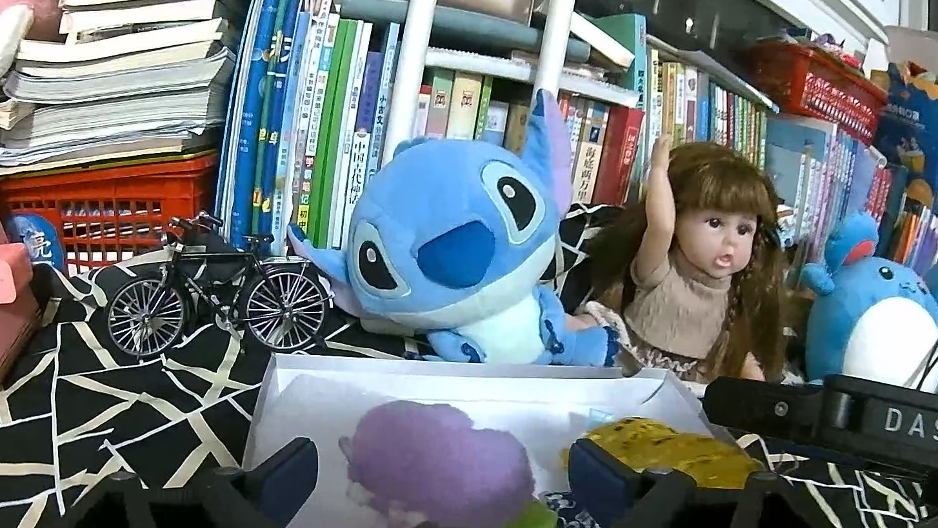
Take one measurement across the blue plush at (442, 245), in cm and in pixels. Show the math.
Actual span ~ 15.4 cm
Endpoints: (418, 139), (470, 361)
Span in the image = sqrt((470 - 418)**2 + (361 - 139)**2) = 228 px
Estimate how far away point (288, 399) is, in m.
0.25
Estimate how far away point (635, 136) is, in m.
0.38
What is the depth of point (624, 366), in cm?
37.0
